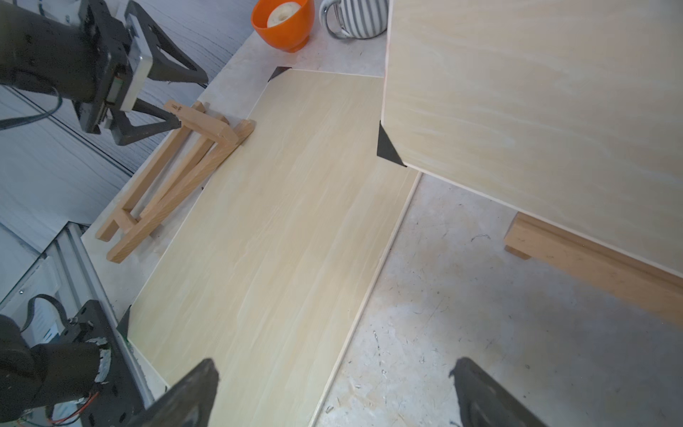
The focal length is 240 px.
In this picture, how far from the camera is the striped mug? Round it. The distance between the lens and the striped mug is 34 cm.
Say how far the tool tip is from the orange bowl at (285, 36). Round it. The orange bowl lies roughly 45 cm from the fingertips.
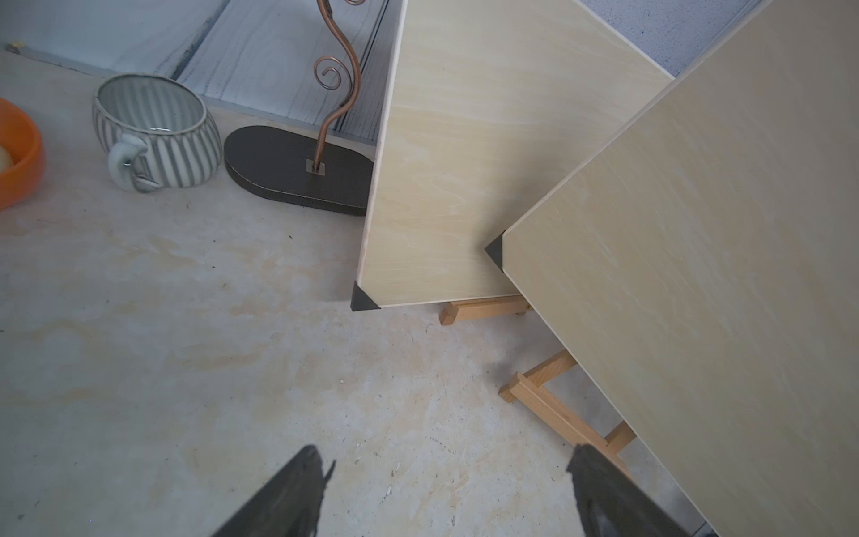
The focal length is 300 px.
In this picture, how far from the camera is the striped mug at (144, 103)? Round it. The distance between the lens and the striped mug is 31 cm.
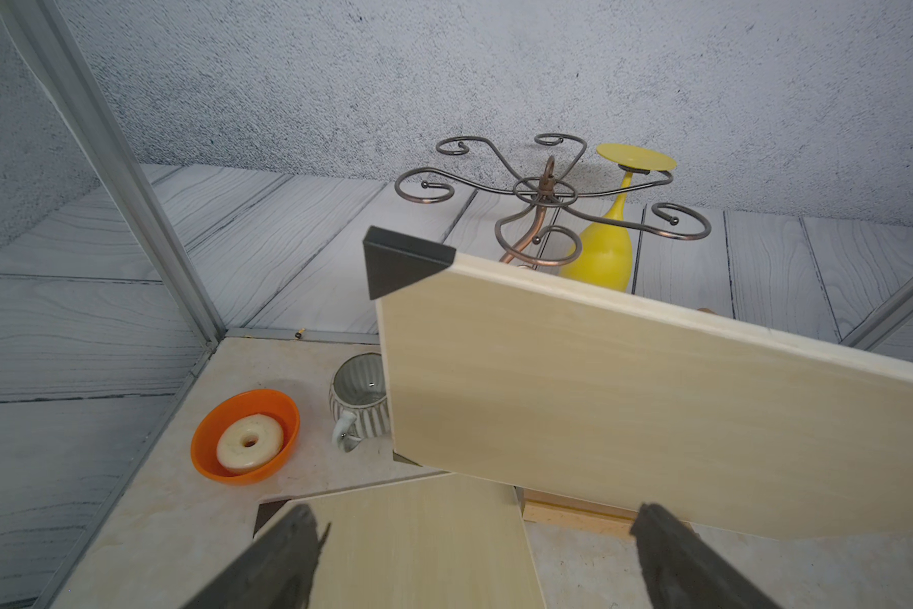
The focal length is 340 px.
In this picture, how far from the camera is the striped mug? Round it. The distance between the lens and the striped mug is 47 cm.
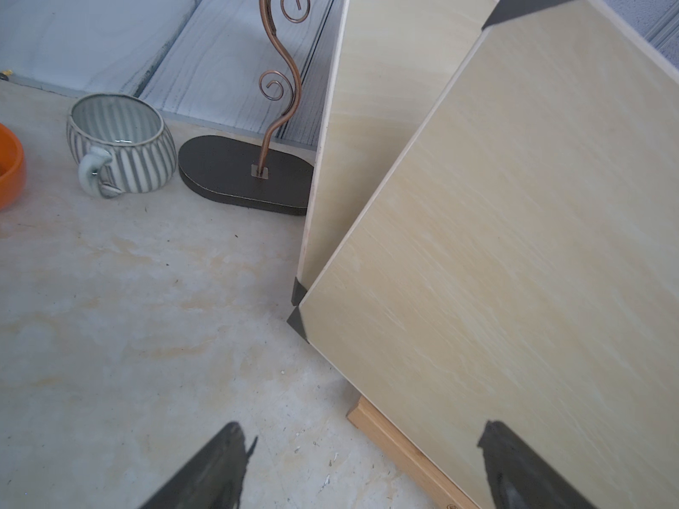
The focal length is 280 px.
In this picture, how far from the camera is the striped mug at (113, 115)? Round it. The distance between the lens and the striped mug is 34 cm.
